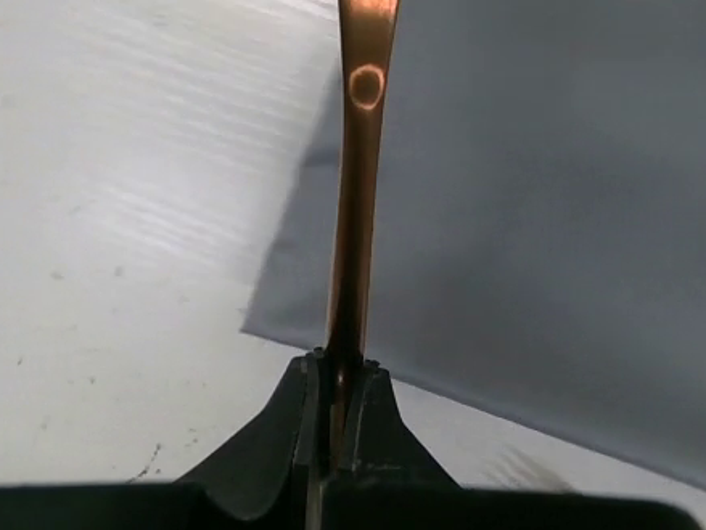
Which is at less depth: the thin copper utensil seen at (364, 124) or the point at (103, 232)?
the thin copper utensil seen at (364, 124)
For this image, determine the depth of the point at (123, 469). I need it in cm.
29.7 centimetres
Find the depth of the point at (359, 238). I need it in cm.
12.2 centimetres
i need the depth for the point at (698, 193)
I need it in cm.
22.1 centimetres
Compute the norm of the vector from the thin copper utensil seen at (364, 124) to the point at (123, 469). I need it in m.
0.249 metres
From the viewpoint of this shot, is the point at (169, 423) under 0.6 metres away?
yes
